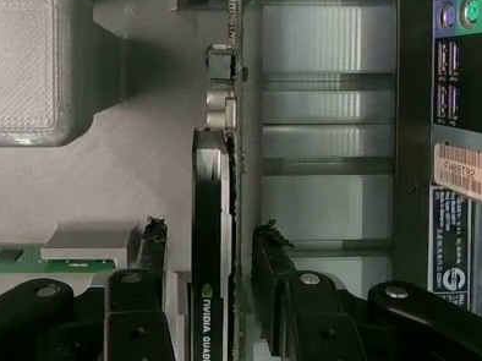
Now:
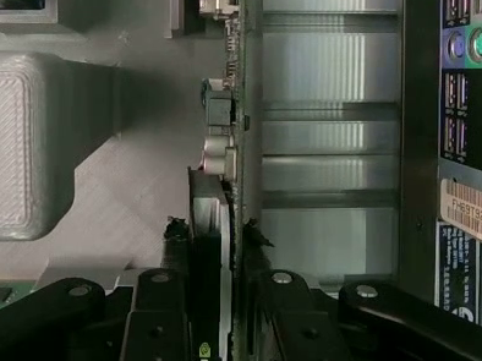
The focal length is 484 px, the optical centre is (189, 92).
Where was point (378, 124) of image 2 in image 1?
[374, 94]
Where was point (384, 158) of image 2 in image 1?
[380, 126]
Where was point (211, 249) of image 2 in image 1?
[211, 193]
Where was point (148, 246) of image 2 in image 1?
[153, 211]
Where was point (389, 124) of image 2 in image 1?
[385, 93]
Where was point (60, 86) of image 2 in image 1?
[83, 10]
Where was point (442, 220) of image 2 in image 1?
[435, 184]
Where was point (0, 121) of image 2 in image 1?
[32, 34]
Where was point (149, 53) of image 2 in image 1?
[155, 25]
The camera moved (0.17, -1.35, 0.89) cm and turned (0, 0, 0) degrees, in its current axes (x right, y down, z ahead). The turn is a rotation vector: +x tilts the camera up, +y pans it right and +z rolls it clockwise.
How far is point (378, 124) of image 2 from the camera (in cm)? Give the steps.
Same point in image 1: (374, 94)
Lens distortion: small
Without the rotation = (374, 94) rotated by (0, 0, 0) degrees = (374, 94)
Shift in y = 94 - 124 = -30 px
Pixels from centre = 94 - 92 = 2 px
Depth = (focal length * move down - pixels from centre * move ahead) / shift = (484 * (-1.35) - 2 * 0.89) / (-30) = (-653.4 - 1.78) / (-30) = -655.18 / (-30) = 21.8 cm
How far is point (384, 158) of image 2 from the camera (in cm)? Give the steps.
Same point in image 1: (380, 126)
Lens distortion: small
Without the rotation = (380, 126) rotated by (0, 0, 0) degrees = (380, 126)
Shift in y = 126 - 158 = -32 px
Pixels from centre = 126 - 92 = 34 px
Depth = (focal length * move down - pixels from centre * move ahead) / shift = (484 * (-1.35) - 34 * 0.89) / (-32) = (-653.4 - 30.26) / (-32) = -683.66 / (-32) = 21.4 cm
